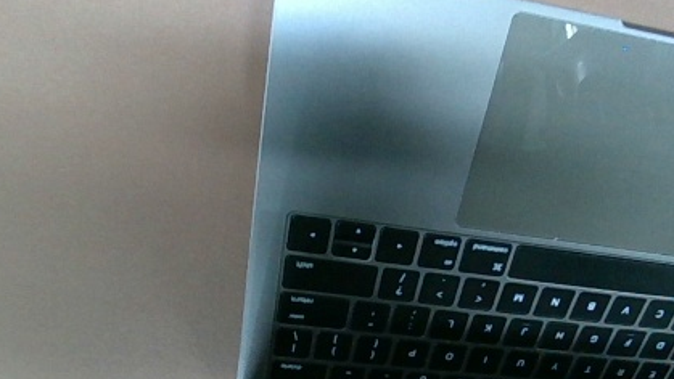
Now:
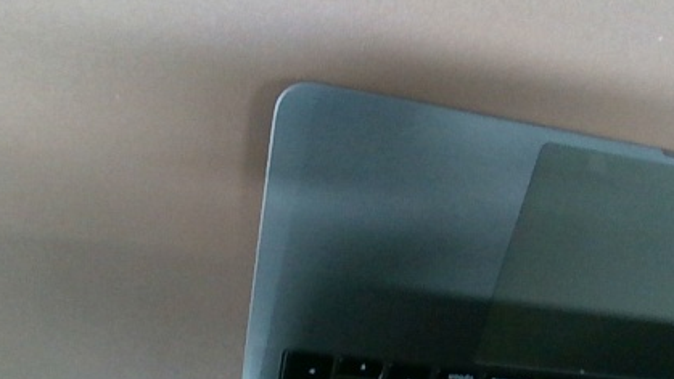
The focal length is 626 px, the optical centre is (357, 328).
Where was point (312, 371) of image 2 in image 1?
[313, 235]
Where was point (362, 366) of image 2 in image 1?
[357, 231]
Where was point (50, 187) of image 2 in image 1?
[80, 55]
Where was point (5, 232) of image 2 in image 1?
[40, 99]
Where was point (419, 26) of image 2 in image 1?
out of view
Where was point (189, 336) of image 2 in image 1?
[203, 202]
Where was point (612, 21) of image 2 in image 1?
out of view
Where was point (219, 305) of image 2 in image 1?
[230, 172]
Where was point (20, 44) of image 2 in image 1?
out of view
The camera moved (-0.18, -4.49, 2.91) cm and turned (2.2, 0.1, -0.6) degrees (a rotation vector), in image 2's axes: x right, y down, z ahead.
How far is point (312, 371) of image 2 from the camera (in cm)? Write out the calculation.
Same point in image 1: (313, 235)
Lens distortion: small
Without the rotation = (313, 235) rotated by (-2.2, -0.1, 0.6) degrees = (313, 259)
Parallax in y = 259 - 371 = -112 px
Pixels from centre = 259 - 328 = -69 px
Depth = (focal length × move down - pixels from centre × move ahead) / parallax = (626 × (-4.49) - (-69) × 2.91) / (-112) = (-2810.74 - (-200.79)) / (-112) = -2609.95 / (-112) = 23.3 cm
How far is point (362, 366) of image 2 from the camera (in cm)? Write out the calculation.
Same point in image 1: (357, 231)
Lens distortion: small
Without the rotation = (357, 231) rotated by (-2.2, -0.1, 0.6) degrees = (357, 255)
Parallax in y = 255 - 366 = -111 px
Pixels from centre = 255 - 328 = -73 px
Depth = (focal length × move down - pixels from centre × move ahead) / parallax = (626 × (-4.49) - (-73) × 2.91) / (-111) = (-2810.74 - (-212.43)) / (-111) = -2598.31 / (-111) = 23.4 cm
